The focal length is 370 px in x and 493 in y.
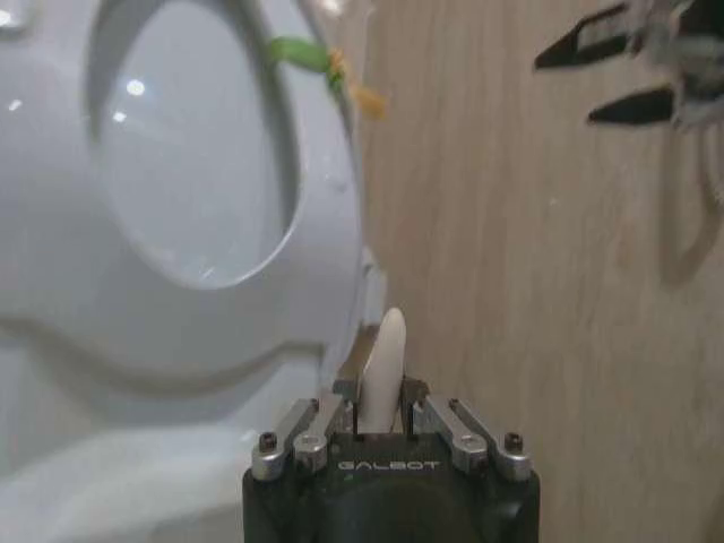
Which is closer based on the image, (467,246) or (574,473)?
(574,473)

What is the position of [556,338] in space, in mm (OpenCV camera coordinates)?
(296, 72, 554)

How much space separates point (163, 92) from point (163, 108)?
0.046ft

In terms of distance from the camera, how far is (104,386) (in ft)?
1.032

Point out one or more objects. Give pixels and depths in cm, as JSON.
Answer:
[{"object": "toilet brush", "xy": [384, 369], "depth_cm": 19.1}]

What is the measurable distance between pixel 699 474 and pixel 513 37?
58.6 cm

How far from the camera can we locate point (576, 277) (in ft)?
1.793

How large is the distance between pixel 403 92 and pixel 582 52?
668 millimetres

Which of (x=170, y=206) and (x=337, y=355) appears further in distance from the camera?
(x=337, y=355)

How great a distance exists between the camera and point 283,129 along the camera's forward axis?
45.8 centimetres

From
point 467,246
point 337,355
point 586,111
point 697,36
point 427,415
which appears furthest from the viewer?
point 467,246

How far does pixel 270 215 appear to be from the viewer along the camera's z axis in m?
0.452

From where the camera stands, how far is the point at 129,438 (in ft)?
1.069

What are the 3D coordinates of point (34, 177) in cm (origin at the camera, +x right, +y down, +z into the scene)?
(-23.0, -5.2, 25.6)

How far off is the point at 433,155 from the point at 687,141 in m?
0.419

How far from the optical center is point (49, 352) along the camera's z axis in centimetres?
28.2

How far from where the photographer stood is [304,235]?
15.89 inches

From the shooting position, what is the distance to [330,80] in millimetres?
482
